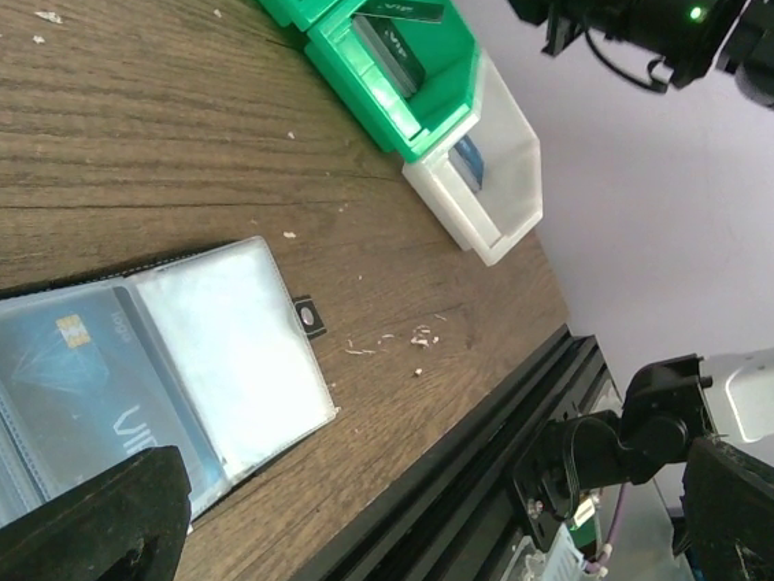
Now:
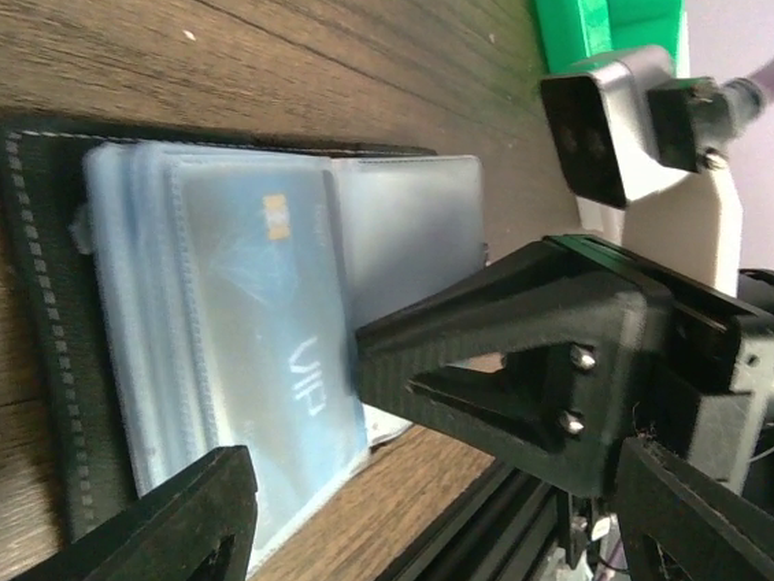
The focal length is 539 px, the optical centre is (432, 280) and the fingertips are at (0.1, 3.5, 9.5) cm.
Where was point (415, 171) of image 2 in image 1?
[210, 262]
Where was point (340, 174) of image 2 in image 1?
[134, 285]
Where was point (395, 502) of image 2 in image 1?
[284, 522]
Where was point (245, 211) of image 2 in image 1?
[40, 334]
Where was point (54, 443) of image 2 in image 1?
out of view
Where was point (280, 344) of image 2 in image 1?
[99, 417]
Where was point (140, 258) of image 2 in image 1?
out of view
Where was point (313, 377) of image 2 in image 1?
[142, 435]
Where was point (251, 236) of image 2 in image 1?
[49, 349]
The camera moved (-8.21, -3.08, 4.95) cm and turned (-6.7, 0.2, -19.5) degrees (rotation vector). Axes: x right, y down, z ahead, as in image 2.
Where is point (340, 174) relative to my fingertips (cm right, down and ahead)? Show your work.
Same point in image 1: (134, 285)
Lens distortion: small
Without the rotation = (134, 285) rotated by (6.7, -0.2, 19.5) degrees = (153, 121)
Shift in x = 153 − 340 = -187 px
Pixels from centre = 153 − 432 = -279 px
Depth = (focal length × move right − pixels from centre × move ahead) ÷ shift = (539 × (-8.21) − (-279) × 4.95) ÷ (-187) = (-4425.19 − (-1381.05)) ÷ (-187) = -3044.14 ÷ (-187) = 16.3 cm
Right of the camera = (x − centre x) × depth ÷ focal length = (340 − 432) × 16.3 ÷ 539 = -2.8 cm
Down from the camera = (y − centre y) × depth ÷ focal length = (174 − 280) × 16.3 ÷ 539 = -3.2 cm
Offset = (right, down, depth) − fingertips = (-2.8, -3.2, 16.3) − (0.1, 3.5, 9.5) = (-2.9, -6.7, 6.8) cm
Would the fingertips close on that exact spot? no
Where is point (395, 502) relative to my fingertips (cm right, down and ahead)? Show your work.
Same point in image 1: (284, 522)
Lens distortion: small
Without the rotation = (284, 522) rotated by (6.7, -0.2, 19.5) degrees = (228, 391)
Shift in x = 228 − 395 = -167 px
Pixels from centre = 228 − 432 = -204 px
Depth = (focal length × move right − pixels from centre × move ahead) ÷ shift = (539 × (-8.21) − (-204) × 4.95) ÷ (-167) = (-4425.19 − (-1009.8)) ÷ (-167) = -3415.39 ÷ (-167) = 20.5 cm
Right of the camera = (x − centre x) × depth ÷ focal length = (395 − 432) × 20.5 ÷ 539 = -1.4 cm
Down from the camera = (y − centre y) × depth ÷ focal length = (502 − 280) × 20.5 ÷ 539 = 8.4 cm
Offset = (right, down, depth) − fingertips = (-1.4, 8.4, 20.5) − (0.1, 3.5, 9.5) = (-1.5, 4.9, 11.0) cm
Would the fingertips close on that exact spot? no
